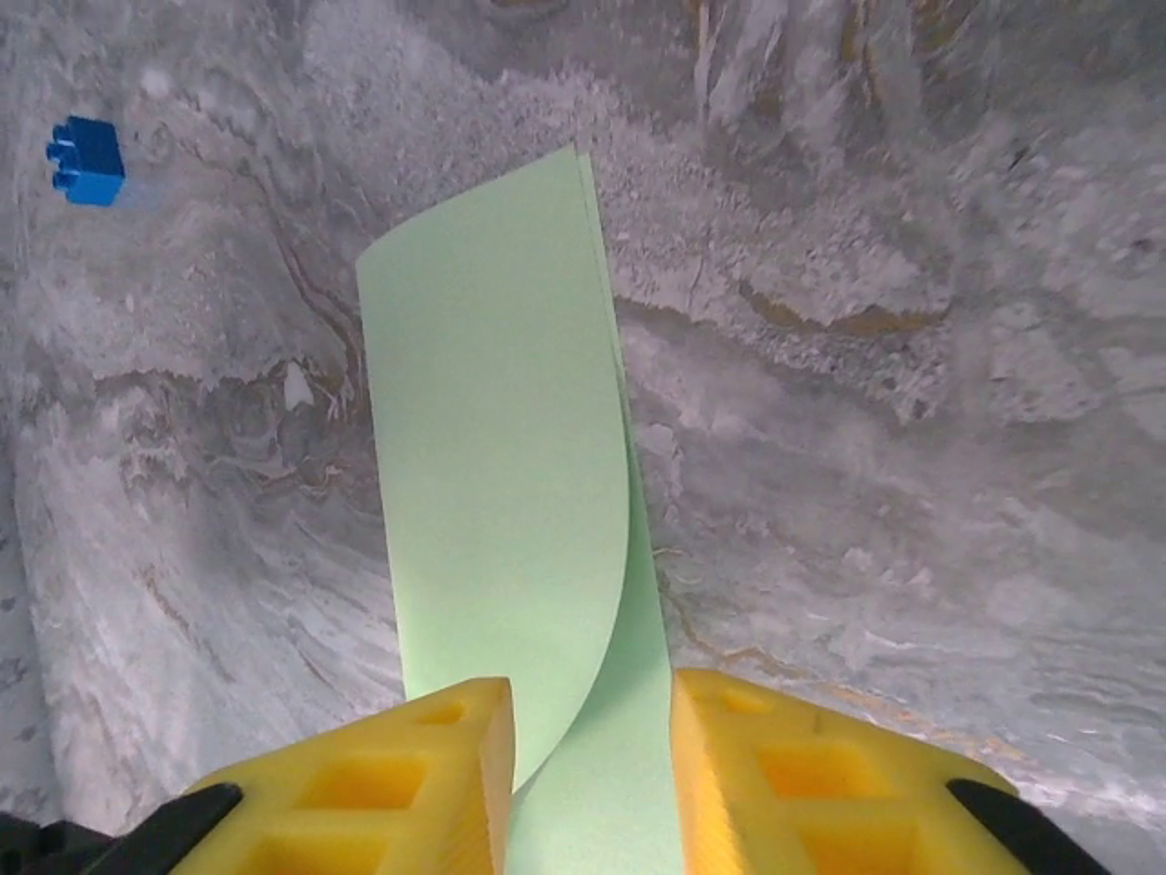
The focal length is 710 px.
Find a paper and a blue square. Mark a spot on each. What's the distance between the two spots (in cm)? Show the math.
Paper: pixel (494, 458), depth ≈ 20.0 cm
Blue square: pixel (84, 159), depth ≈ 35.3 cm
Gap across the image ≈ 26.8 cm
Depth gap = 35.3 − 20.0 = 15.3 cm
Total distance = √(gap across the image² + depth gap²) = √(26.8² + 15.3²) = 30.9 cm
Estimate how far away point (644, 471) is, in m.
0.167
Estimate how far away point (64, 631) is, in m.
0.551
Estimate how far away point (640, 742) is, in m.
0.176
